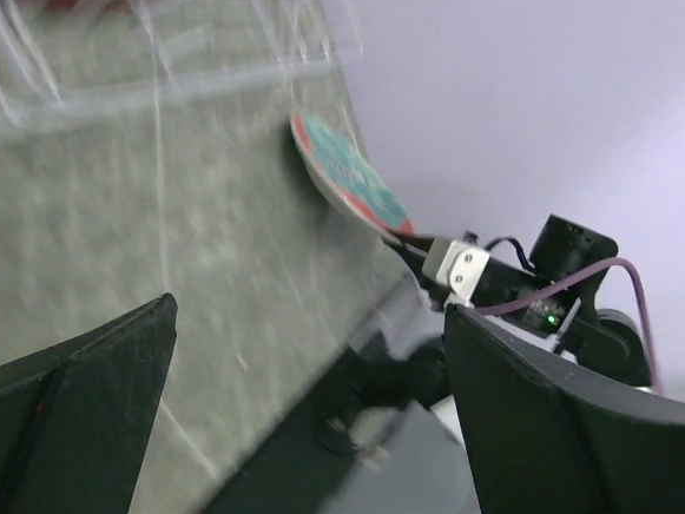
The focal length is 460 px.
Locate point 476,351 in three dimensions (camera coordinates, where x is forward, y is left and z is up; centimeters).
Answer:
(11.6, -3.4, -2.4)

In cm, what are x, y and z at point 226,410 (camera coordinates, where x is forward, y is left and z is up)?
(40.3, 10.2, -13.6)

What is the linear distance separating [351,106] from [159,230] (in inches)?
18.09

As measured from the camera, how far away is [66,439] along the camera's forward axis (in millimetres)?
86

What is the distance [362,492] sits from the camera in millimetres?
566

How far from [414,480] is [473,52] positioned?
647 mm

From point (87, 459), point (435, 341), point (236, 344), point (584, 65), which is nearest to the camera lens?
point (87, 459)

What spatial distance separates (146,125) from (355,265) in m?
0.356

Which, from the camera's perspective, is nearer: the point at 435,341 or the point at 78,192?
the point at 78,192

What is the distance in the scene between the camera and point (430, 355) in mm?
518

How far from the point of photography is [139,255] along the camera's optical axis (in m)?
0.352

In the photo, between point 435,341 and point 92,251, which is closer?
point 92,251

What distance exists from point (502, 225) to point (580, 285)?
1.019ft

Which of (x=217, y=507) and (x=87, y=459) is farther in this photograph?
(x=217, y=507)

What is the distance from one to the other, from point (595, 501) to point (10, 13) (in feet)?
1.295

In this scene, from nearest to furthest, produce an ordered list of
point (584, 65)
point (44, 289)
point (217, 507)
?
point (44, 289) < point (217, 507) < point (584, 65)

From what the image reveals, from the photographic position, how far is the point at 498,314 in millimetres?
423

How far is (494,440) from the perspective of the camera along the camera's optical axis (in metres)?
0.104

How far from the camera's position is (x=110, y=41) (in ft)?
1.176

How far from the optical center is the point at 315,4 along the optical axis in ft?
2.255

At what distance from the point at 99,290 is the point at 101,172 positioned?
0.289 ft

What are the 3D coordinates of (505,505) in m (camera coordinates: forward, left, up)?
(0.098, -0.034, -0.052)

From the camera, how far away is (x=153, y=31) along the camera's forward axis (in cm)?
40.1
